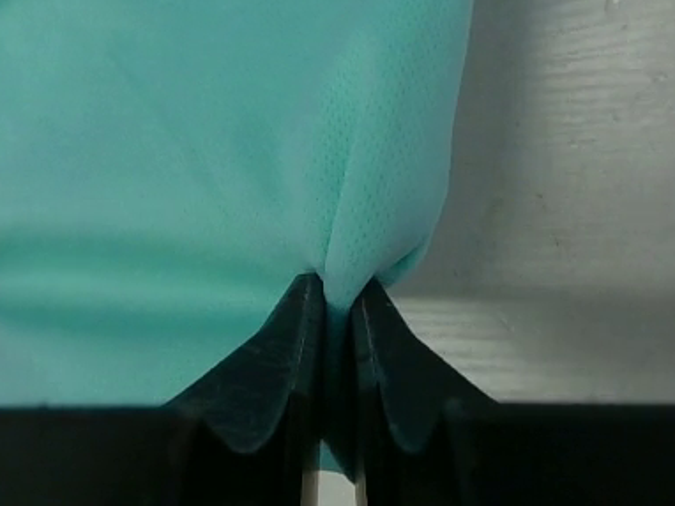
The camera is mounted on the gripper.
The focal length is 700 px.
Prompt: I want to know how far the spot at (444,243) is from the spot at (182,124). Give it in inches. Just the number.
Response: 3.4

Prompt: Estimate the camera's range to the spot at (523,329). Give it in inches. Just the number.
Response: 8.1

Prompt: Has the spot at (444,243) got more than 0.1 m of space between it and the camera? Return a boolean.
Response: True

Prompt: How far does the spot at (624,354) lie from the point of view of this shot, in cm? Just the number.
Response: 19.7

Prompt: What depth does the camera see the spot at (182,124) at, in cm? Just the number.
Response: 20.6

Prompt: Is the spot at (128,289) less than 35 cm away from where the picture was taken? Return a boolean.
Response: True

